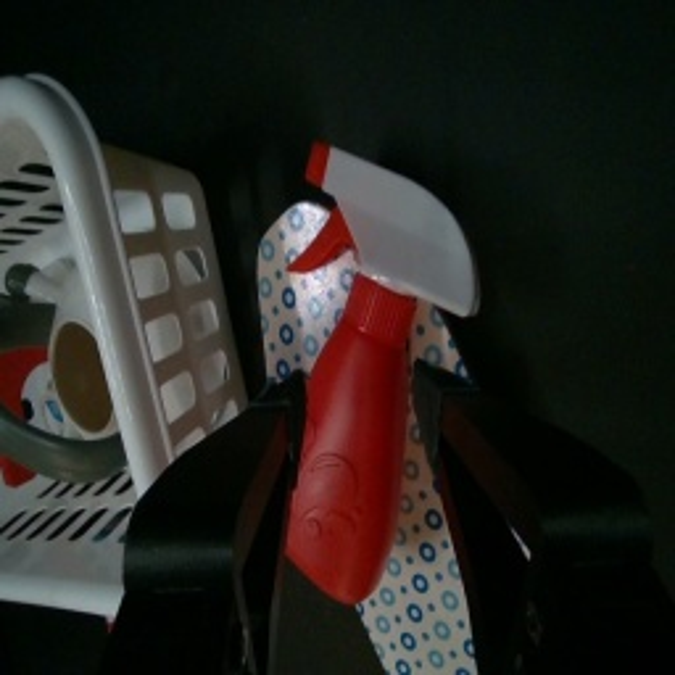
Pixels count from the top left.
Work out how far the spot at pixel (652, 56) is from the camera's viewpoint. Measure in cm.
18
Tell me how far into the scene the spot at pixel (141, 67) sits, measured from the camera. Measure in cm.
28
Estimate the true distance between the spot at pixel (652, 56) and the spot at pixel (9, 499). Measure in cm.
46
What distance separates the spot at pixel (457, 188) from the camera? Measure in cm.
22
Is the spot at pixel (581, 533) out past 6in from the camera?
no
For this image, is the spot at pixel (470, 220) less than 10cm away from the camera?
no
